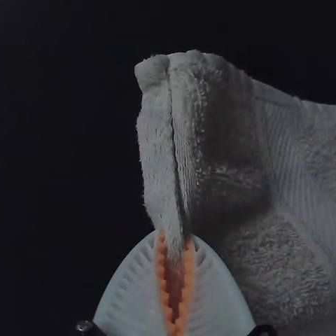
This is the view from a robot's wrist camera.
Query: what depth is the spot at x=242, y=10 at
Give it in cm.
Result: 24.9
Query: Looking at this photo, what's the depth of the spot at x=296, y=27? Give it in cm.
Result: 24.6
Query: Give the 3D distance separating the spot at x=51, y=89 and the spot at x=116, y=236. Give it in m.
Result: 0.099
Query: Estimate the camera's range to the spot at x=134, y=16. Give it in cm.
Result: 24.4
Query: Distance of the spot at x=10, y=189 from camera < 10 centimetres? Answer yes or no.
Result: no
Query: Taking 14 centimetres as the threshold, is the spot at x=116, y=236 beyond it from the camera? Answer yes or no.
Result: yes
